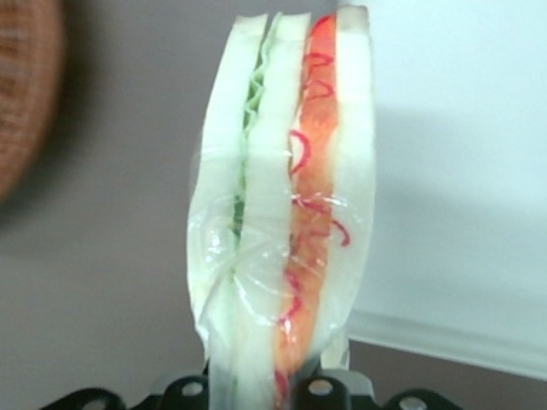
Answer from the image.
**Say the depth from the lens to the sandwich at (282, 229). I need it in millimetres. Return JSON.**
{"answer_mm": 127}

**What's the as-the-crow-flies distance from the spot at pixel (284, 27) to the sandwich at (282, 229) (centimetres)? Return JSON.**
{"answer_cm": 6.4}

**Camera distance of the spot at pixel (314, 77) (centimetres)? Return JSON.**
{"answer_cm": 14.4}

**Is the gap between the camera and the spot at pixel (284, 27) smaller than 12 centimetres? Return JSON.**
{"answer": false}

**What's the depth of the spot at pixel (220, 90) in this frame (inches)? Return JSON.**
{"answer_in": 5.7}

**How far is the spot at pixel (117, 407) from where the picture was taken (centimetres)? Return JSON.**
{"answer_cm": 11.5}

